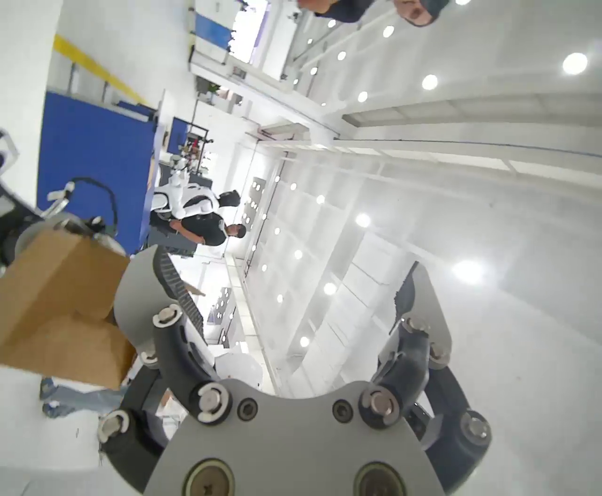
### Which is farther away in this picture, the point at 138,36 or the point at 209,275?
point at 209,275

### I need to know which is nearer the camera, the point at 441,78 or the point at 277,198.
point at 441,78

### Quick one: depth of the point at 265,208, in m? No need to be exact. Number only.
8.8

### Of the point at 536,313 and the point at 392,360, is the latter farther from the camera?
No.

### Please estimate how far the point at 277,198 lies from the point at 138,36. Use m. No need to be exact. Number only.
6.3

### Estimate how far the point at 441,78 lies from the point at 265,208 in the physical scene. Use m. No need to be exact. Number only.
6.4

